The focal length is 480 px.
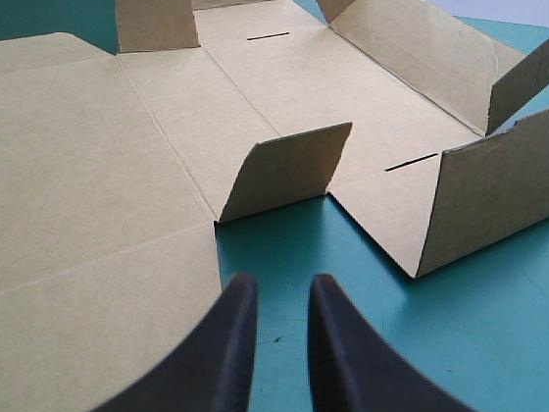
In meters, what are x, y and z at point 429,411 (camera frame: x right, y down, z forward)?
(0.021, 0.028, 0.067)

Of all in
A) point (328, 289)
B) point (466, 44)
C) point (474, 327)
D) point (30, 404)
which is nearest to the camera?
point (328, 289)

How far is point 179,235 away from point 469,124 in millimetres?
315

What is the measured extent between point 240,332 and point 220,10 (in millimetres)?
621

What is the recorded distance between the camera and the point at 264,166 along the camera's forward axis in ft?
1.043

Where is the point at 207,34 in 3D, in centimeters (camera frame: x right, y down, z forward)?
(-8.2, -20.9, 58.5)

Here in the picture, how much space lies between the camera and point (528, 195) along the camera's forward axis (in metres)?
0.347

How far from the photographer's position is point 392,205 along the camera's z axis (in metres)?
0.392

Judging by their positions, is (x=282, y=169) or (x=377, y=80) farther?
(x=377, y=80)

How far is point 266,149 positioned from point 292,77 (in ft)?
0.819

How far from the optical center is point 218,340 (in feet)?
0.287

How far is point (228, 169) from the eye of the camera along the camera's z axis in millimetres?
408

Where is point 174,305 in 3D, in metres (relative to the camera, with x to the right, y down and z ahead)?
(-0.063, 0.062, 0.310)

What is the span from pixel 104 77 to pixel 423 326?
0.385m

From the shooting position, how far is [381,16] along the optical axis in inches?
22.73

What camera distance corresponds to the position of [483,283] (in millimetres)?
344

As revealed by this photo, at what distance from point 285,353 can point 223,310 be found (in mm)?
206

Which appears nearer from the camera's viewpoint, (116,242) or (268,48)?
(116,242)

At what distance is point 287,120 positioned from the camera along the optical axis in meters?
0.469

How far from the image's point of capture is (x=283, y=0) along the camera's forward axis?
0.680 m

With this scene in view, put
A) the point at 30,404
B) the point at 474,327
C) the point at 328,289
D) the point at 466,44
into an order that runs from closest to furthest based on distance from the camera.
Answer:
1. the point at 328,289
2. the point at 30,404
3. the point at 474,327
4. the point at 466,44

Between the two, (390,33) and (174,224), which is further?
(390,33)

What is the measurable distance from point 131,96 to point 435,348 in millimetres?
353
